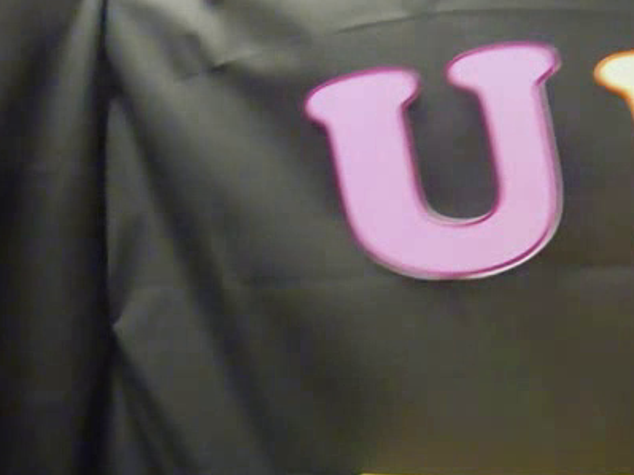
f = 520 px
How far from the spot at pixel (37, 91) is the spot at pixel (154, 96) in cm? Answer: 19.0 cm
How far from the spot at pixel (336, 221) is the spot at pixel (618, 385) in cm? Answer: 44.5 cm
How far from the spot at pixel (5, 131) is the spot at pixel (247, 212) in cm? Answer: 39.0 cm
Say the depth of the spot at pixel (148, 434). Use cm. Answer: 78.3 cm
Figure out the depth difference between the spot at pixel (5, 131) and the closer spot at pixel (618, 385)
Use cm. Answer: 9.1 cm
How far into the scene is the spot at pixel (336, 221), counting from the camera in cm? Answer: 66.6 cm
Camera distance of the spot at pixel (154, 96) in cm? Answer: 75.8 cm
